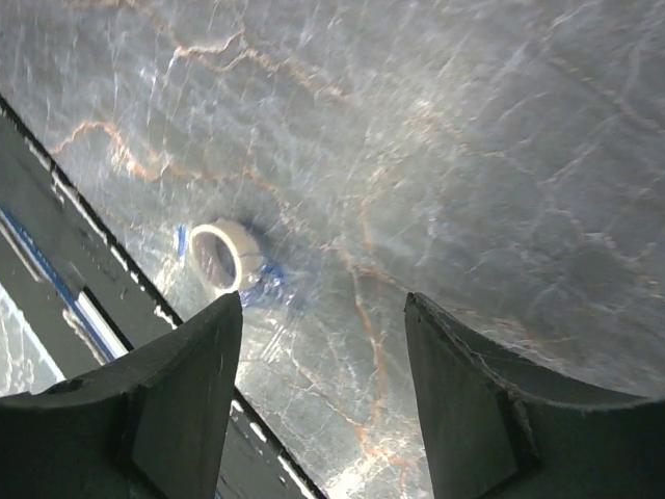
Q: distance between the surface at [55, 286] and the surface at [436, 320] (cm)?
26.9 cm
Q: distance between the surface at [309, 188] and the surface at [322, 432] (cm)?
10.8 cm
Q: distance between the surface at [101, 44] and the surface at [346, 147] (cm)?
15.2 cm
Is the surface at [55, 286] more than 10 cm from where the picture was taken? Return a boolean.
True
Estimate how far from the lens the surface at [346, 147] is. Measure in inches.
6.6 in
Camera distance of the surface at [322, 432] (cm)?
20.0 cm
